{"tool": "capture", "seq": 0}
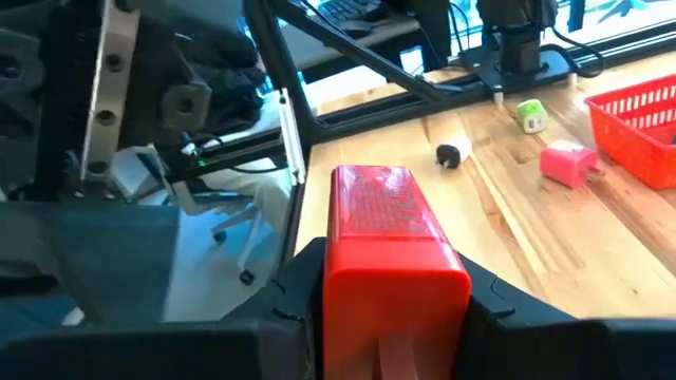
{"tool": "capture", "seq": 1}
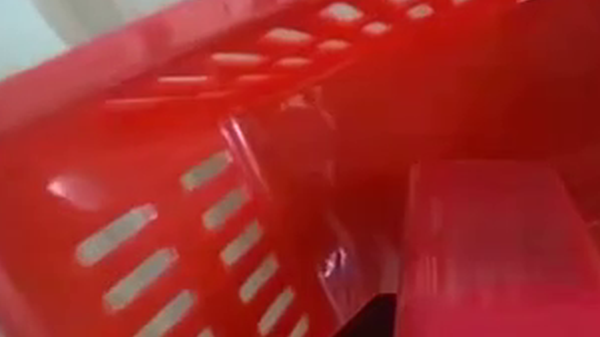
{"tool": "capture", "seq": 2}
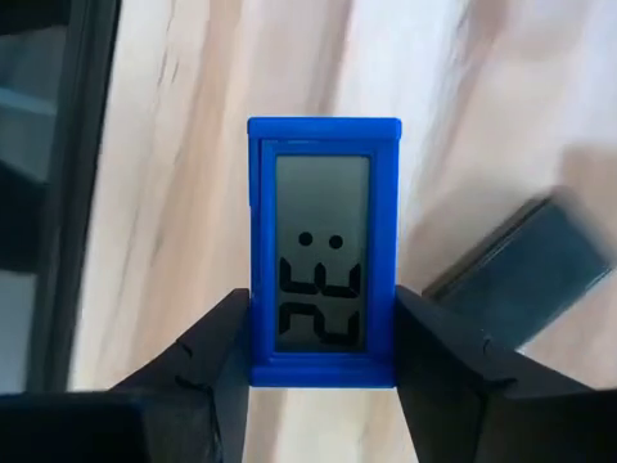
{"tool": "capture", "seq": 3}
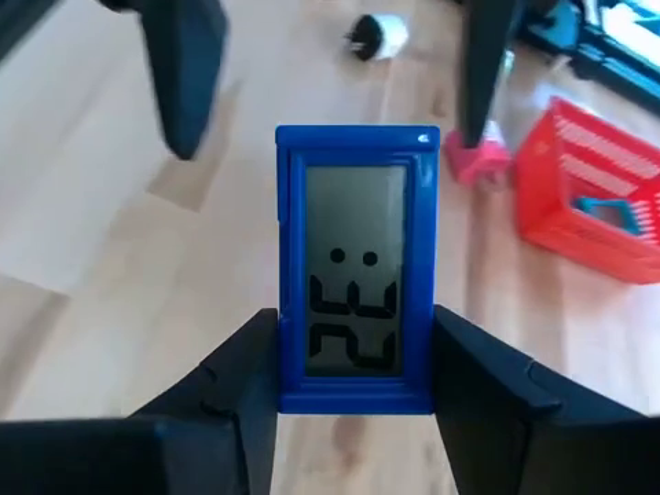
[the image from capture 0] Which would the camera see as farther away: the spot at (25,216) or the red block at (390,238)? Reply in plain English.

The spot at (25,216), I'd say.

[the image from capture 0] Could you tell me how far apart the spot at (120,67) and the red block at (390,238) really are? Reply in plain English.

They're about 11.6 cm apart.

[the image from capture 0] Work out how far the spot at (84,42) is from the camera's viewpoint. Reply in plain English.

11.6 cm or so.

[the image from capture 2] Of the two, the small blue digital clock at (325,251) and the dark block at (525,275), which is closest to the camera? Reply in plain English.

The small blue digital clock is nearer.

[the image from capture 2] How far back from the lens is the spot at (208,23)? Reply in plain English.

I'd estimate 16.6 cm.

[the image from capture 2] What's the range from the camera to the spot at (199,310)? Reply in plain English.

Looks like 17.1 cm.

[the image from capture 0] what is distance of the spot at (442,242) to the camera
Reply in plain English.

Approximately 7.1 cm.

